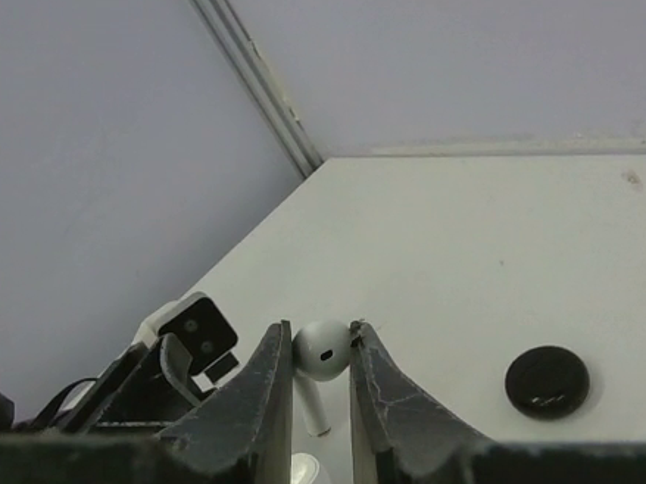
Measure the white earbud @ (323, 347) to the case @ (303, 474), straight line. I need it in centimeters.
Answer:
Approx. 10.2 centimeters.
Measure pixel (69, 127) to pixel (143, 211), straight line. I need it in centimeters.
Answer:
Approx. 13.0 centimeters.
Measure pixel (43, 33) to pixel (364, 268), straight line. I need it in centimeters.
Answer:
Approx. 44.3 centimeters.
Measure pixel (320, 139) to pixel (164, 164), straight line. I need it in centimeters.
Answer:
Approx. 22.1 centimeters.
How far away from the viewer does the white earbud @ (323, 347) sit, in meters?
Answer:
Approx. 0.137 meters.
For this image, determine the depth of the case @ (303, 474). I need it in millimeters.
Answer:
Approx. 216 millimeters.
